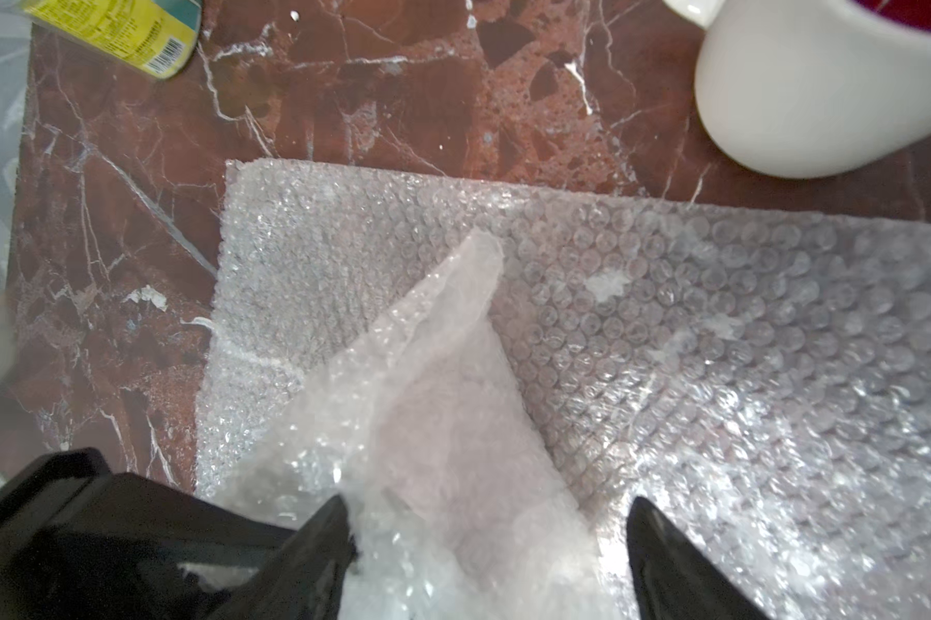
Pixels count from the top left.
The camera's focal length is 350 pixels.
If the gripper sweeps from the far left of the camera view to the far right, does it pass the mug seen at [822, 84] after or before passing its current position? -> After.
Suppose you trimmed away the left half of the picture. Would most of the mug seen at [822, 84] remain? -> Yes.
